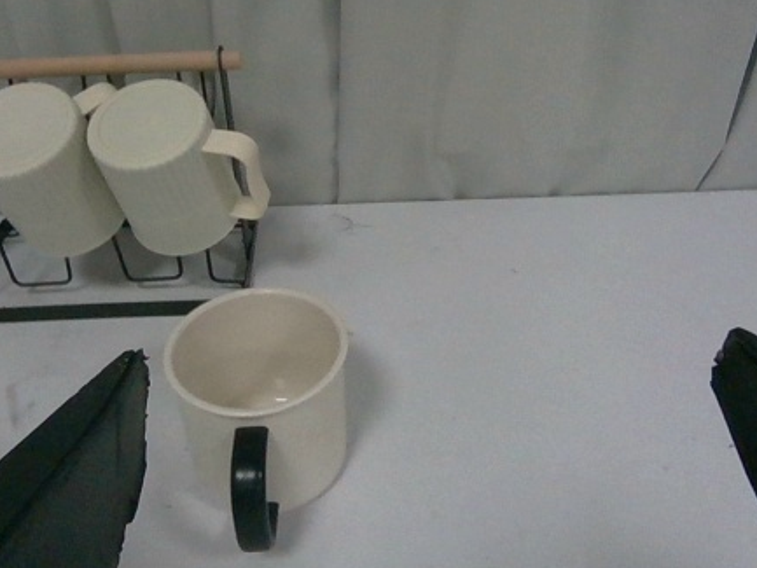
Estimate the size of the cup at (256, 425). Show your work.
True size ≈ 13.3 cm
Edges: (256, 289), (256, 549)
Apparent size = 549 - 289 = 260 px
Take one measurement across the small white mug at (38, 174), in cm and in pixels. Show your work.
True size ≈ 11.5 cm
Edges: (29, 82), (46, 252)
Apparent size = √((46 - 29)² + (252 - 82)²) = 171 px
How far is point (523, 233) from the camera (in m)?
0.597
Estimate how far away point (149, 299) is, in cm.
52.1
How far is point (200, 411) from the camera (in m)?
0.317
